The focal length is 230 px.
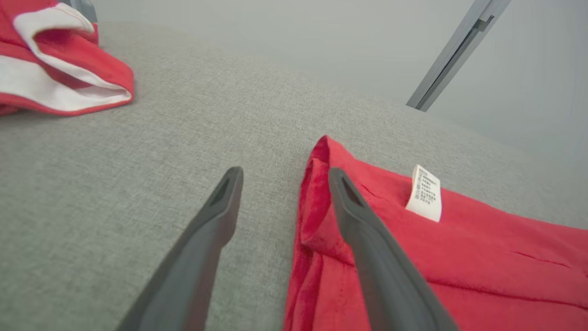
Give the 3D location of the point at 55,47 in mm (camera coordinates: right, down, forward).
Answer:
(-185, -91, 167)

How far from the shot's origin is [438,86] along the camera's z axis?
603mm

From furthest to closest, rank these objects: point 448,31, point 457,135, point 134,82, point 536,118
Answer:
point 536,118 → point 448,31 → point 457,135 → point 134,82

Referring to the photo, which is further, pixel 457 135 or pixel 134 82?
pixel 457 135

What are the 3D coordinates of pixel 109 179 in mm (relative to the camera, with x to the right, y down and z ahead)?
(-113, 9, 139)

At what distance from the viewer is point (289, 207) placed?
0.156 metres

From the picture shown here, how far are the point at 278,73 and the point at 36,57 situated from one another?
0.752 feet

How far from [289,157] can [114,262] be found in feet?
0.412

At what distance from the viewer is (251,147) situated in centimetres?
18.5

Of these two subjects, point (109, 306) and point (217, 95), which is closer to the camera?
point (109, 306)

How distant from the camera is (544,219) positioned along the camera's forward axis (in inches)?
8.50

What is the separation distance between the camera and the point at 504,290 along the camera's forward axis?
0.143 meters

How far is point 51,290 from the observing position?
0.323ft

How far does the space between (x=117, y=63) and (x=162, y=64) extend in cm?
6.0

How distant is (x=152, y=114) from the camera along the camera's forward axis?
0.608 feet

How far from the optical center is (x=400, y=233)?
148mm

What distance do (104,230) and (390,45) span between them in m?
0.637

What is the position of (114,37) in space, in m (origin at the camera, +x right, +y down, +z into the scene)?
(-0.225, -0.161, 0.277)

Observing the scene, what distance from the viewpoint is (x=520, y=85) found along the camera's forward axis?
0.553m

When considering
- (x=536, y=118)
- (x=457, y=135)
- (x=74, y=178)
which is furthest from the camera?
(x=536, y=118)

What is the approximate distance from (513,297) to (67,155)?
11.89 inches

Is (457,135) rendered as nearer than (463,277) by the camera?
No

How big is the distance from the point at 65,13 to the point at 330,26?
51.0cm
